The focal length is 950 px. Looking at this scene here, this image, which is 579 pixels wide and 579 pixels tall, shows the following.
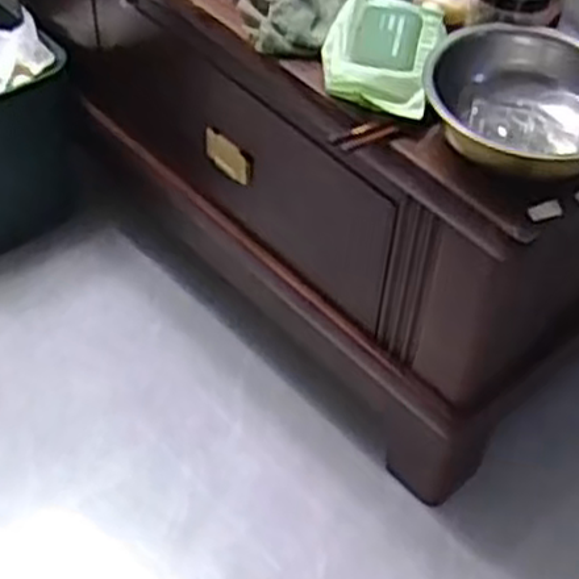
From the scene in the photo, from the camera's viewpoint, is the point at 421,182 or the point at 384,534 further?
the point at 384,534

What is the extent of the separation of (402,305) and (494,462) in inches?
11.53

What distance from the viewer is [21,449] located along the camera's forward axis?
121.8 cm

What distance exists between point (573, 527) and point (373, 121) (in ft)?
1.930

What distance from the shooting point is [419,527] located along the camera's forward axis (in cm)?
116.1

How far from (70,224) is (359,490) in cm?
56.9

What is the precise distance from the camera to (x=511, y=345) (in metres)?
1.052

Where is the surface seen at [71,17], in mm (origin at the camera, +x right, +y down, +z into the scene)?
(-281, -356, 1315)

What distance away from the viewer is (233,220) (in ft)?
3.929

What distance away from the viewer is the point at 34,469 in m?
1.205

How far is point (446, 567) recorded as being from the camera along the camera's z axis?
1125mm

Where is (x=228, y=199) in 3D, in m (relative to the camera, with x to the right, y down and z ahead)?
(-0.072, -0.109, 1.185)

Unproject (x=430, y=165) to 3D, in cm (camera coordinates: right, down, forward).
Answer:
(12.9, -11.2, 85.2)

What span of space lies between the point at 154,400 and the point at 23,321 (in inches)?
8.04

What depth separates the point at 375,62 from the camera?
913 millimetres

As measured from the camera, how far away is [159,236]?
137.5 cm

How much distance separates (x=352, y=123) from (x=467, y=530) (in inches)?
21.13

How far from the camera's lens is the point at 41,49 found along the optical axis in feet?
4.315

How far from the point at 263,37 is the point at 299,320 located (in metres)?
0.362

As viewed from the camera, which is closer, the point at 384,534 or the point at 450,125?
the point at 450,125
